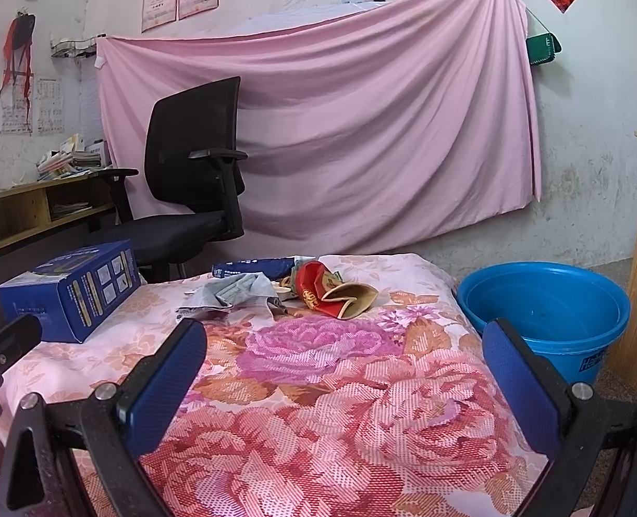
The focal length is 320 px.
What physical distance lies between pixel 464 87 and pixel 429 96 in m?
0.149

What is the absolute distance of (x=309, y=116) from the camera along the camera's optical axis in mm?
1106

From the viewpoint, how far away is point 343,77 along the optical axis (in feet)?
3.450

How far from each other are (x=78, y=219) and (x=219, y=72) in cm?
76.4

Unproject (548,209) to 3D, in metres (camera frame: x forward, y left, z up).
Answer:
(1.190, -1.058, 0.206)

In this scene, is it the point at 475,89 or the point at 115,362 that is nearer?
the point at 115,362

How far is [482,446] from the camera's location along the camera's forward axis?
0.132 m

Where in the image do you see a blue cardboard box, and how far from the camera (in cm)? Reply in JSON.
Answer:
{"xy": [70, 291], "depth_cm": 27.6}

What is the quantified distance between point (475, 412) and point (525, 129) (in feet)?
4.213

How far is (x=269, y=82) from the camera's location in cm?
105.8

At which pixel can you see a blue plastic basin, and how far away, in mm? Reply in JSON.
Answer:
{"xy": [544, 312], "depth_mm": 454}

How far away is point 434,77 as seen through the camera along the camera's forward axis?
1025 millimetres

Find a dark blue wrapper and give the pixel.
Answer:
[252, 267]

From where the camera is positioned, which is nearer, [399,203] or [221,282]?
[221,282]

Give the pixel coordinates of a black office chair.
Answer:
(190,161)

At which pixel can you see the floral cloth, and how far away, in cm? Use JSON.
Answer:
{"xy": [346, 421], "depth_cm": 17.0}

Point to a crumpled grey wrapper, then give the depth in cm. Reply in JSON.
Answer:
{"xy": [234, 292], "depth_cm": 33.0}

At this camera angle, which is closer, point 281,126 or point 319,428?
point 319,428

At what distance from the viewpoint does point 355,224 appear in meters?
1.200

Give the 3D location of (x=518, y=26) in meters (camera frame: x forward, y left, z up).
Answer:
(0.869, -0.824, 0.956)

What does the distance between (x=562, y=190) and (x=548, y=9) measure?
919mm

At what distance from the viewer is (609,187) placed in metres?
1.116

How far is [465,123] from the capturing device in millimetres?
1046
